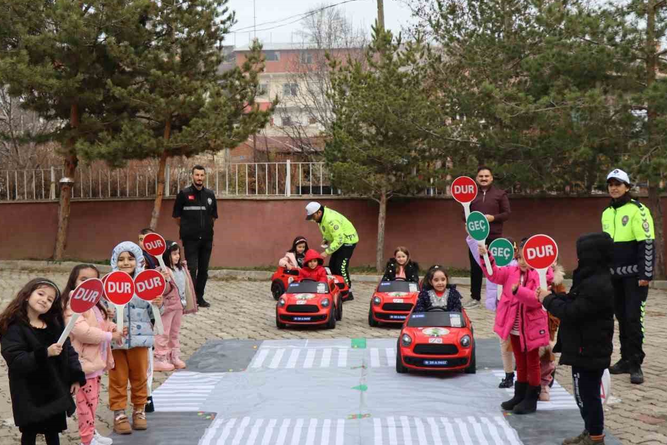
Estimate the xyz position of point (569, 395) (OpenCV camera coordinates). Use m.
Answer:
(2.12, 1.55, 7.03)

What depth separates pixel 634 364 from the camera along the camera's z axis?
24.8ft

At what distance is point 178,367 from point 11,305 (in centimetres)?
345

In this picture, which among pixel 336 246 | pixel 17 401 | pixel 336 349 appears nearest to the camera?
pixel 17 401

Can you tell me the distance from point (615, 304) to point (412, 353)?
2061 mm

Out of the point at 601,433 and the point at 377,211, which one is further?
the point at 377,211

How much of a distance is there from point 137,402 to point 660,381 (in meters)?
4.87

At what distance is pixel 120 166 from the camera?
1664cm

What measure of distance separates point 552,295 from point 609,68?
9.38m

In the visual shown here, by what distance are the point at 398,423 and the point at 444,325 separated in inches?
71.3

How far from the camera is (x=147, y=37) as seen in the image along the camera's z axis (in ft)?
53.8

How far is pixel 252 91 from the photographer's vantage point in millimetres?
17004

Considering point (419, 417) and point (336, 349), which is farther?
point (336, 349)

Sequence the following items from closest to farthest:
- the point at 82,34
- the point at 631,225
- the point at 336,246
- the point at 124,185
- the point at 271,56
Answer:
the point at 631,225, the point at 336,246, the point at 82,34, the point at 124,185, the point at 271,56

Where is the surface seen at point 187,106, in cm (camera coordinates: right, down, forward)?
(-303, -240, 1627)

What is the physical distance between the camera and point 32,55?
53.0 ft

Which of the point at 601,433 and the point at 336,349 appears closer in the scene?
the point at 601,433

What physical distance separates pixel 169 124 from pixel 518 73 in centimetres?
732

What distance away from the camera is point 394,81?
15082 millimetres

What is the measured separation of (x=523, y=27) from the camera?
14808mm

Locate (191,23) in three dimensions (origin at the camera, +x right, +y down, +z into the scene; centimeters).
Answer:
(-293, -411, 1626)

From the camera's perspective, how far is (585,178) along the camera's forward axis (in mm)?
15177

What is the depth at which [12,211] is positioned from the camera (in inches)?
750
